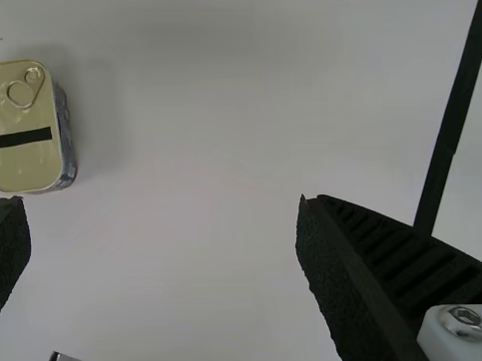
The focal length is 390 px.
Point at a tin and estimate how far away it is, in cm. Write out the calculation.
Location: (29, 153)
Endpoints: (19, 60), (34, 192)
Size in the image = √((34 − 19)² + (192 − 60)²) = 133 px
True size ≈ 9.9 cm
Depth = focal length × true size ÷ size in the image = 390 × 9.9 ÷ 133 = 29.0 cm
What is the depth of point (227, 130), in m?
0.336
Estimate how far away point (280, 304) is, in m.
0.326
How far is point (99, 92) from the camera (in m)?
0.337
